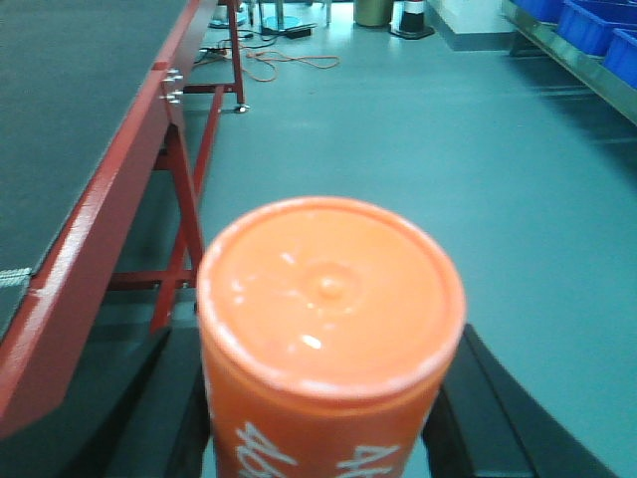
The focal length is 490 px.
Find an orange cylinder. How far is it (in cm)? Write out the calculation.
Location: (330, 301)
Endpoints: (201, 337), (459, 337)
Apparent size = 459 - 201 = 258 px
Real size ≈ 4.5 cm
Depth = focal length · real size / apparent size = 490 · 4.5 / 258 = 8.5 cm
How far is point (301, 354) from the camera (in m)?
0.08
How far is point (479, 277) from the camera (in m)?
1.61
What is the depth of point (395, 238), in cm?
10.0
